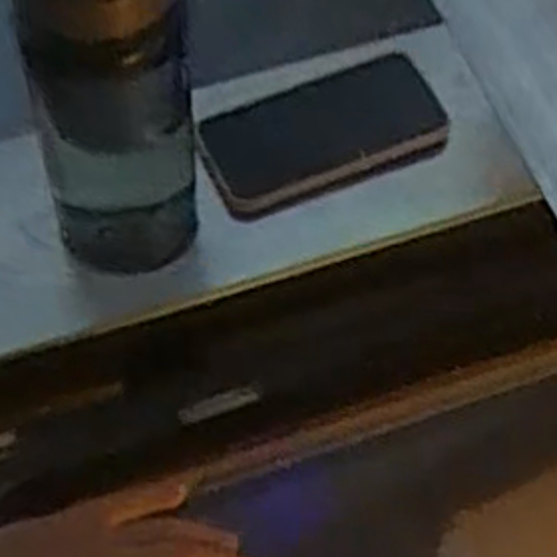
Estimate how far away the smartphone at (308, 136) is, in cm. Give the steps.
Edge pixels: (210, 176), (435, 94)
Actual size across the view ≈ 15.3 cm
Size in the image = √((435 − 210)² + (176 − 94)²) = 239 px
Focal length ≈ 1200 px
Distance from the camera = focal length × actual size / size in the image = 1200 × 15.3 / 239 = 76.8 cm
